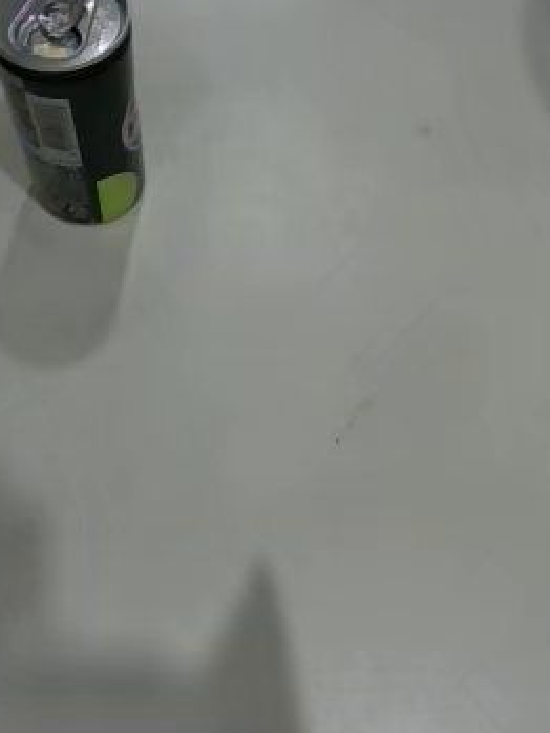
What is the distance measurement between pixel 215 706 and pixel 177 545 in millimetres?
62

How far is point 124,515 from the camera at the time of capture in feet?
1.069

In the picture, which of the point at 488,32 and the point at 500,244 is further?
the point at 488,32

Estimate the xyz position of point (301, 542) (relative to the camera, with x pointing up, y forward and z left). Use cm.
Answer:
(-7.1, 33.0, -1.0)

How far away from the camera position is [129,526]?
32.4 centimetres

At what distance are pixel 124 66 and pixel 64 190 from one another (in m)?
0.068

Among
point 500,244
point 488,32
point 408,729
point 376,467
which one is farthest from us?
point 488,32

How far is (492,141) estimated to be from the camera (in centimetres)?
42.0

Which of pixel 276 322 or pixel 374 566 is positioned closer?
pixel 374 566

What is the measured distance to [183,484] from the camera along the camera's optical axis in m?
0.334

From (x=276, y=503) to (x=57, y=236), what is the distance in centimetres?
15.4

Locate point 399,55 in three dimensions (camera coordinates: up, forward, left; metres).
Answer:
(0.162, 0.435, -0.065)

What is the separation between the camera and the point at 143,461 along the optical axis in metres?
0.335

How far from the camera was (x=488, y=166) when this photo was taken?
1.359ft

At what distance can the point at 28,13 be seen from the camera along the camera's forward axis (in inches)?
11.48

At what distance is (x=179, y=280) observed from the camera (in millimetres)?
369

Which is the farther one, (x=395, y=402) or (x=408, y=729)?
(x=395, y=402)

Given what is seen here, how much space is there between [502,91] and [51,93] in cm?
24.7

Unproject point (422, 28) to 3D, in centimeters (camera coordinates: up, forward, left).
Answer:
(18.0, 44.4, -7.9)

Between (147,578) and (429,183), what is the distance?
0.753 feet

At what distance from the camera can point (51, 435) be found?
33.5cm

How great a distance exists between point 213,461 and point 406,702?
0.395 ft

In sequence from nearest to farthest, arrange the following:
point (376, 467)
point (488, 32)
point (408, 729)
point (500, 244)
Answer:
1. point (408, 729)
2. point (376, 467)
3. point (500, 244)
4. point (488, 32)
